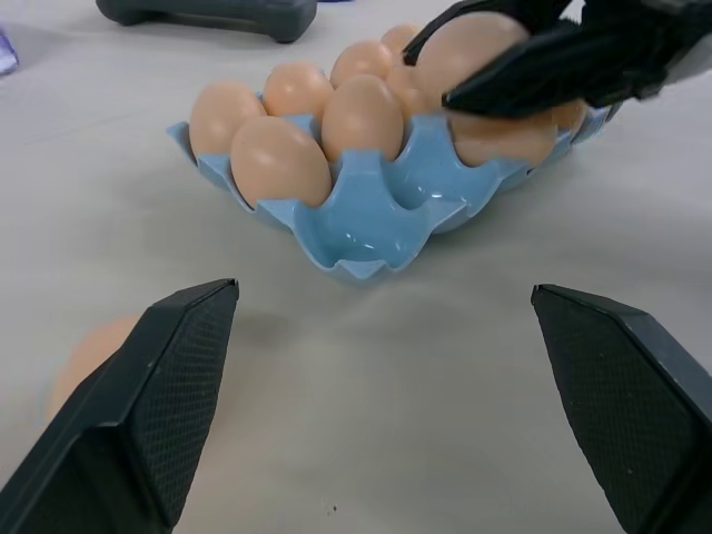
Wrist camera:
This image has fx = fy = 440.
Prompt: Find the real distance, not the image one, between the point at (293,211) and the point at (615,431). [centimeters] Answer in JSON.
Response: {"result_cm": 12.2}

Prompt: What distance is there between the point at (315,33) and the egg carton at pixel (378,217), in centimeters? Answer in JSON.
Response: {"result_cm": 33.0}

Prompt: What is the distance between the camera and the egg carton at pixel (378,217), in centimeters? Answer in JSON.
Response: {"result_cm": 18.1}

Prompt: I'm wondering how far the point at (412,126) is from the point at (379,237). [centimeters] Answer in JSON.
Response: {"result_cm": 6.0}

